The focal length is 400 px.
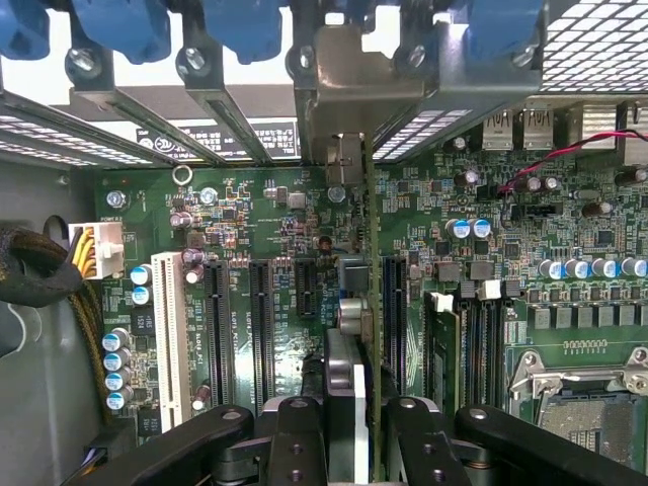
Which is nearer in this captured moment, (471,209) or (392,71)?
(392,71)

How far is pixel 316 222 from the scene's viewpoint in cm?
18.5

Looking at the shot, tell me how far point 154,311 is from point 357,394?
111 mm

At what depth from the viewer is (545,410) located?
0.193m

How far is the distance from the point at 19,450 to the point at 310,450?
124 mm

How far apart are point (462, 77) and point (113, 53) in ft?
0.210

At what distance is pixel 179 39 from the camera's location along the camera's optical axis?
7.0 cm

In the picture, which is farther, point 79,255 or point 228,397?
point 228,397

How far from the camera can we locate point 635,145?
158mm

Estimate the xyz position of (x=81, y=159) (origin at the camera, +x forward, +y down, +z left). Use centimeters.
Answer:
(14.9, -3.3, 9.1)

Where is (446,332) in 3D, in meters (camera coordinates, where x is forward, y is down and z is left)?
(0.170, 0.036, -0.053)

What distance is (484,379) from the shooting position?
0.632ft

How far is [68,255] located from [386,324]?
13.5 centimetres

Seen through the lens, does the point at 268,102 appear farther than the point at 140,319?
No

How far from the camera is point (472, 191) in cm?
18.5

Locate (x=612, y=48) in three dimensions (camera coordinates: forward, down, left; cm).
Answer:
(10.7, -5.4, -7.9)

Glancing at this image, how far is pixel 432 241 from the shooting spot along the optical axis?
0.187 metres

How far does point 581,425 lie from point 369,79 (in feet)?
0.676

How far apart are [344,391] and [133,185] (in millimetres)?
133

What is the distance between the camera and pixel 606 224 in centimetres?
18.9

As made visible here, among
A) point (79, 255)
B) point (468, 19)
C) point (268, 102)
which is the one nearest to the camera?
point (468, 19)

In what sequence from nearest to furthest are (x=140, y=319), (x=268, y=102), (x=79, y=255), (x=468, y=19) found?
(x=468, y=19), (x=268, y=102), (x=79, y=255), (x=140, y=319)

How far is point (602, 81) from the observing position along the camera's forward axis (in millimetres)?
136
